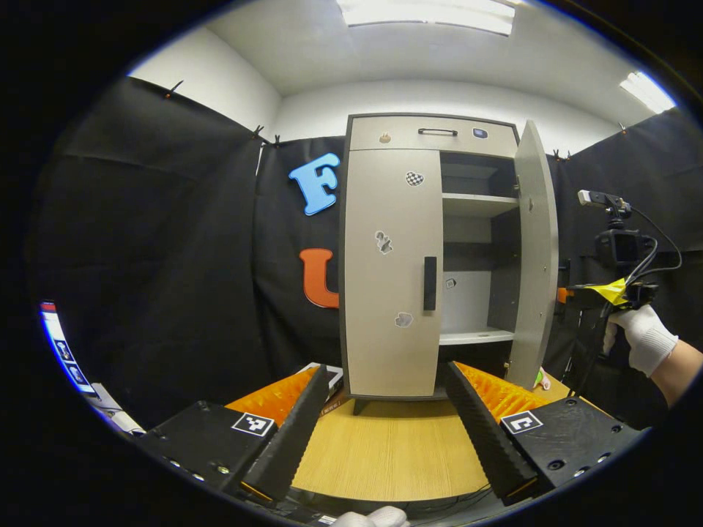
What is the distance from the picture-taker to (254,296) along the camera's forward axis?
1148 millimetres

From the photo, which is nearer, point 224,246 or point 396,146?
point 396,146

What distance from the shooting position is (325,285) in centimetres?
110.4

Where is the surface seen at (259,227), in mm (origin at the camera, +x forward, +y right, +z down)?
(1119, -472, -206)

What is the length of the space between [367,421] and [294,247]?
90.6cm

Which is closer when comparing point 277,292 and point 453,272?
point 453,272

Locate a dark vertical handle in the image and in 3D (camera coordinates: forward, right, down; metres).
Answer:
(430, 283), at (0.539, 0.189, 0.056)

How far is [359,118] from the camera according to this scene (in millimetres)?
582

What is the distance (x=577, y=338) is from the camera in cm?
84.9

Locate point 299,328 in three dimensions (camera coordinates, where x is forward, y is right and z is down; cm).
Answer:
(113.0, -27.0, 36.7)

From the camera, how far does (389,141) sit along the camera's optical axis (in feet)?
1.855

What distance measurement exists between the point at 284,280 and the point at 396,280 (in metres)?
0.720

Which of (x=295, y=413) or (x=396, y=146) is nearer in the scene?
(x=295, y=413)

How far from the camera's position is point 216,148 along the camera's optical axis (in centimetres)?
78.5

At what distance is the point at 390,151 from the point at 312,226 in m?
0.636

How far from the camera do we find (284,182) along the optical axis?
44.78 inches

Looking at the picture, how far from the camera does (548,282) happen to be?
1.112 feet

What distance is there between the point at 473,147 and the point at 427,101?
1.092 m

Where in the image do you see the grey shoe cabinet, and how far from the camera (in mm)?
(431, 133), 545 mm
